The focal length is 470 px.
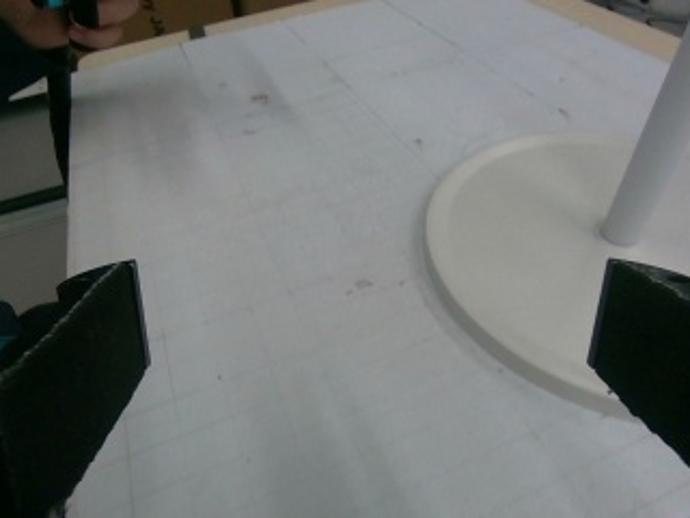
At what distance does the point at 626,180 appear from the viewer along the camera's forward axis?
0.239 metres

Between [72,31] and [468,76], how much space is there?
1.064ft

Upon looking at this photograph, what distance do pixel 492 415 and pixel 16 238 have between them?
4.967 feet

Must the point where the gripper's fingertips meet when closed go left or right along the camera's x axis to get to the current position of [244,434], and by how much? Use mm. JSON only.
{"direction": "left", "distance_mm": 46}

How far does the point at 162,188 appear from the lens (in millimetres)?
335

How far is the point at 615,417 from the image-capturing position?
203 millimetres

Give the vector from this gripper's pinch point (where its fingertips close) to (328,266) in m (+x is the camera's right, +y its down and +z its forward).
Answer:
(-0.012, -0.002, 0.159)

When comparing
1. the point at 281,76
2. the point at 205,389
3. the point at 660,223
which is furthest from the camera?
the point at 281,76

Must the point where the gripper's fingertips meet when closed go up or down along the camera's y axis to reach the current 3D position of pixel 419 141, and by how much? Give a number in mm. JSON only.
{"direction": "up", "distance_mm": 95}

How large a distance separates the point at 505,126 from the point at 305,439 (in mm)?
278

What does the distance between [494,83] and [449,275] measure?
24.2 cm

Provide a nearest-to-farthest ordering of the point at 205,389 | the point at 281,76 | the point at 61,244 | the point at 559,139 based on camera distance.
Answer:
the point at 205,389, the point at 559,139, the point at 281,76, the point at 61,244

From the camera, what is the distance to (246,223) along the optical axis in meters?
0.303

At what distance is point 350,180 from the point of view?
1.079ft

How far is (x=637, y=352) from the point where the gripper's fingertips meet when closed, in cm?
5.7

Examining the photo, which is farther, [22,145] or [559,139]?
[22,145]

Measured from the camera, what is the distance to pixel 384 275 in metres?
0.265

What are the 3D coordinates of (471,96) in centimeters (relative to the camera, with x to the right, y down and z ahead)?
(10.5, -13.7, 40.0)

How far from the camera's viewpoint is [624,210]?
0.245 metres

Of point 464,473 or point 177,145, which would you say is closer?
point 464,473

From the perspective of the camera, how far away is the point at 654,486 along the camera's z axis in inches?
7.20

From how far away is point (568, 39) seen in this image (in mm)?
464

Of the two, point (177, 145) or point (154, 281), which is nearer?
point (154, 281)

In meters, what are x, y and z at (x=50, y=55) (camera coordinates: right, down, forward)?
(-0.237, -0.164, 0.360)

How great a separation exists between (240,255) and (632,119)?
0.998ft

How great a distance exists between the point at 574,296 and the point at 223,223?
208 millimetres

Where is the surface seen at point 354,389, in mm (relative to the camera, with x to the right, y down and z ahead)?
(4, 60, 218)
